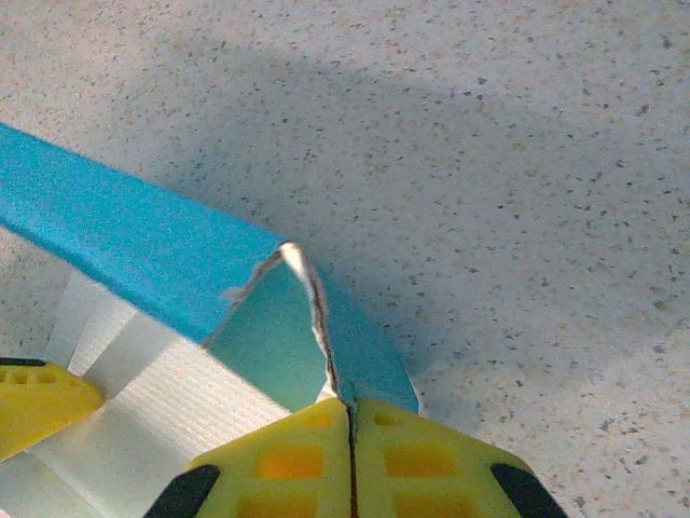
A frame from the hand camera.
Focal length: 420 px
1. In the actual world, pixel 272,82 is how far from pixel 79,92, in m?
Around 0.171 metres.
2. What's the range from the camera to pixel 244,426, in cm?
Around 22.0 centimetres.
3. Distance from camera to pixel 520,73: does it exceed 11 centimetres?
Yes.
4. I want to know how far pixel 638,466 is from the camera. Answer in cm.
Around 16.1 centimetres.
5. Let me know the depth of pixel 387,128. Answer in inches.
Around 8.8 inches.
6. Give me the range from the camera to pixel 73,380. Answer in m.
Around 0.246 metres.
